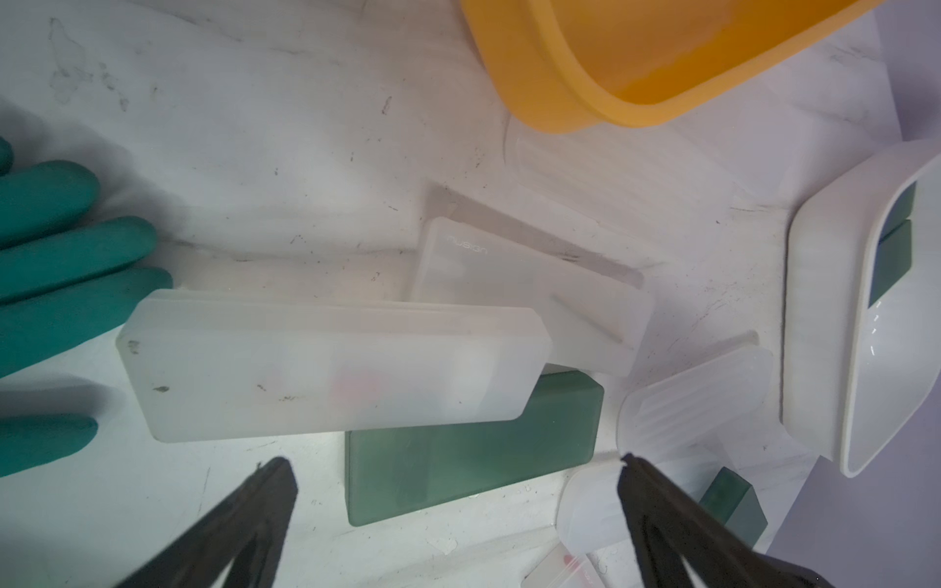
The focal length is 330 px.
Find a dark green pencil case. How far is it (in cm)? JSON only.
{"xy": [473, 442], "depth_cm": 22.9}
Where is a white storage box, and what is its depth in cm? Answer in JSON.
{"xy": [815, 306], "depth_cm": 36.2}
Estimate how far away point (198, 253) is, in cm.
16.4
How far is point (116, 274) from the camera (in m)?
0.141
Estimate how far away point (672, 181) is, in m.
0.266
